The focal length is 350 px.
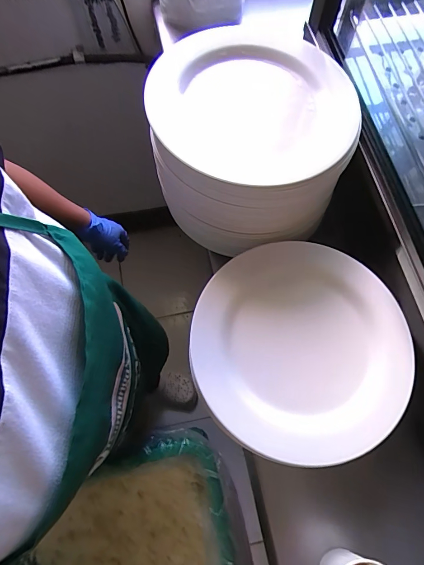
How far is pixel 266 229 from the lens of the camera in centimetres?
43.6

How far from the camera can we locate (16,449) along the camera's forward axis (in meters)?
0.227

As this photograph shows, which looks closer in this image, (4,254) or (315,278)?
(4,254)

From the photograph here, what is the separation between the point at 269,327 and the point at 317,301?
6.8 centimetres

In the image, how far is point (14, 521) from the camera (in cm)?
23.2

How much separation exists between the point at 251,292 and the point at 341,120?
23.3 cm

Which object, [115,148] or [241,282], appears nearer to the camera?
[241,282]

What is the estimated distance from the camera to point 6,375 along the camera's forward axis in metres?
0.223

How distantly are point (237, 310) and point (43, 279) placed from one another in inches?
9.00

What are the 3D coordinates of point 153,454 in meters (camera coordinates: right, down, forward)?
(-0.089, 0.262, 0.539)

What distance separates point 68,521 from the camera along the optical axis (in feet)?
2.067

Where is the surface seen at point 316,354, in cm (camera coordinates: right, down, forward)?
(12.1, 8.4, 41.0)

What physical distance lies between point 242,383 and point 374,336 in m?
0.161

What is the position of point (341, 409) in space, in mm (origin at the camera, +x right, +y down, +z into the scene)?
(139, 136, 379)

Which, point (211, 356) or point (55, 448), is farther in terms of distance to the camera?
point (211, 356)

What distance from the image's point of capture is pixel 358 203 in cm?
44.5

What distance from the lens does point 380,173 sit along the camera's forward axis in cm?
42.8

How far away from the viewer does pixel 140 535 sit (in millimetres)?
644

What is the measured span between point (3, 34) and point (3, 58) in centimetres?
4.8

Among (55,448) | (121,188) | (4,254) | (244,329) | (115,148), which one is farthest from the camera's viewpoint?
(121,188)

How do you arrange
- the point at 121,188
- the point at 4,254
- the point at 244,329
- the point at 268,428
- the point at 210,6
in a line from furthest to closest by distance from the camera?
the point at 121,188 > the point at 210,6 > the point at 244,329 > the point at 268,428 > the point at 4,254

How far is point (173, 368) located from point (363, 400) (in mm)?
1105

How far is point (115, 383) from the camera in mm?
352
